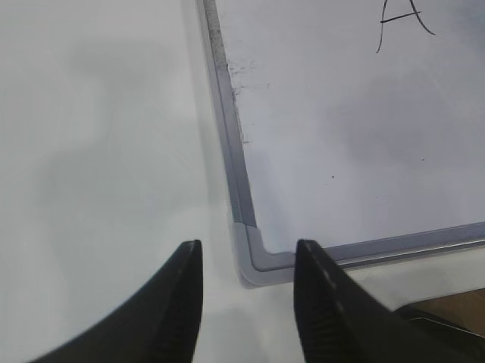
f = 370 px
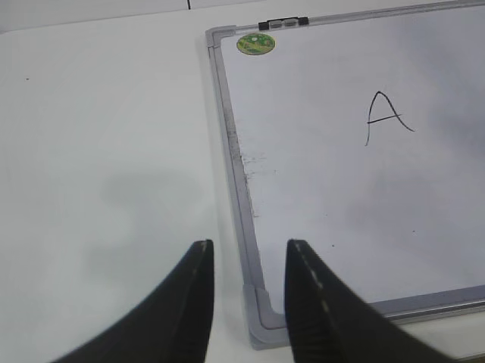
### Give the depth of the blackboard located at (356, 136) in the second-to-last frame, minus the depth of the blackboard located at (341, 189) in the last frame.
-0.062 meters

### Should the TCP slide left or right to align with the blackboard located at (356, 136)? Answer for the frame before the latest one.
right

